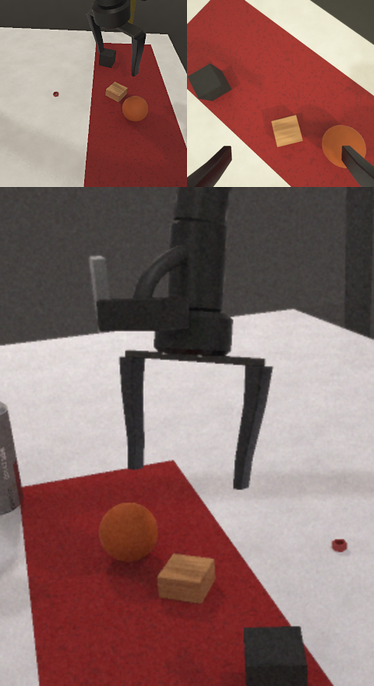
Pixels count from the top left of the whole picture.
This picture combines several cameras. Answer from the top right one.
[request] Is the block at 286,130 at less than 40 cm from the camera? Return a boolean.
[reply] true
[request] Find the depth of the ball at 340,139. I need it in cm. Round it.
[reply] The camera's distance to the ball at 340,139 comes out to 18 cm.
[request] Find the depth of pixel 190,168. I need it in cm. Round it.
[reply] The depth of pixel 190,168 is 23 cm.
[request] Taking pixel 348,133 as the reference, how far behind it is pixel 331,117 in depth (cm)? Round it.
[reply] The difference in camera distance, pixel 331,117 minus pixel 348,133, is 5 cm.
[request] Is it pixel 331,24 or pixel 307,175 that's farther from the camera?
[reply] From the camera's viewpoint, the farther of pixel 331,24 and pixel 307,175 is pixel 331,24.
